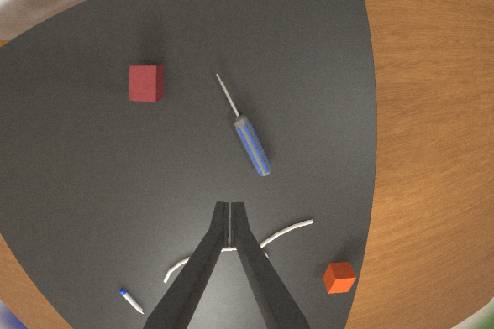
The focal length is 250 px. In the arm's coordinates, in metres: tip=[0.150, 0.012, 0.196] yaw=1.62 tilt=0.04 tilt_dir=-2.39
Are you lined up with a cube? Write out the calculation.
Cube: pixel (338, 277)
Going straight down, the gripper lands at: (234, 125)
Error right in the image ≈ 0.171 m
Error up in the image ≈ -0.238 m
Image right, in the arm's axes = (cos(yaw), sin(yaw)) = (cos(1.62), sin(1.62)) = (-0.049, 0.999)
Image up, in the arm's axes = (-sin(yaw), cos(yaw)) = (-0.999, -0.049)
Move = error right · image right + error up · image up = 0.171 · (-0.049, 0.999) + (-0.238) · (-0.999, -0.049) = (0.229, 0.182) m
Target = tip + move = (0.150, 0.012) + (0.229, 0.182) = (0.379, 0.194) m
Distance to move = √(0.229² + 0.182²) = 0.293 m
Lined up (within 0.02 m)? 0.293 ≥ 0.02, so no
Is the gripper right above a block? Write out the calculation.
Block: pixel (146, 82)
Going straight down, the gripper lands at: (234, 125)
Error right in the image ≈ -0.094 m
Error up in the image ≈ 0.052 m
Image right, in the arm's axes = (cos(yaw), sin(yaw)) = (cos(1.62), sin(1.62)) = (-0.049, 0.999)
Image up, in the arm's axes = (-sin(yaw), cos(yaw)) = (-0.999, -0.049)
Move = error right · image right + error up · image up = -0.094 · (-0.049, 0.999) + 0.052 · (-0.999, -0.049) = (-0.047, -0.096) m
Target = tip + move = (0.150, 0.012) + (-0.047, -0.096) = (0.103, -0.084) m
Distance to move = √((-0.047)² + (-0.096)²) = 0.107 m
Lined up (within 0.02 m)? 0.107 ≥ 0.02, so no
